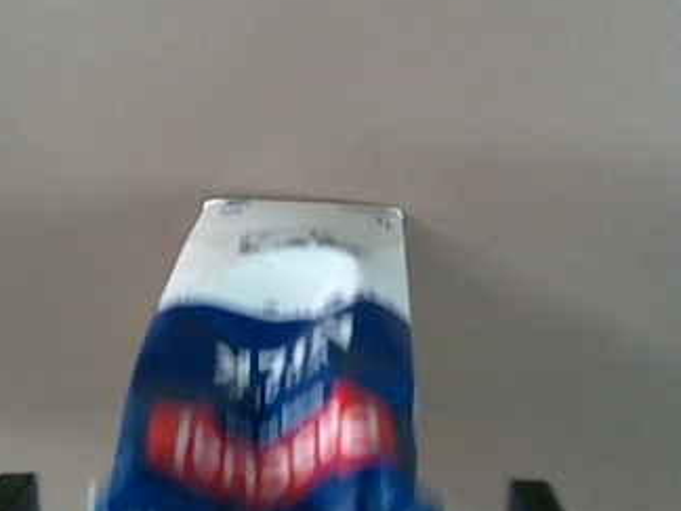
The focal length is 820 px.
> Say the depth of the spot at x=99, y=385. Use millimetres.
328
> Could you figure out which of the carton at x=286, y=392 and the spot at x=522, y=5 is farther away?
spot at x=522, y=5
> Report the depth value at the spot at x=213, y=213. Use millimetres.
281
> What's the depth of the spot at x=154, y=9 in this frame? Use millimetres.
281
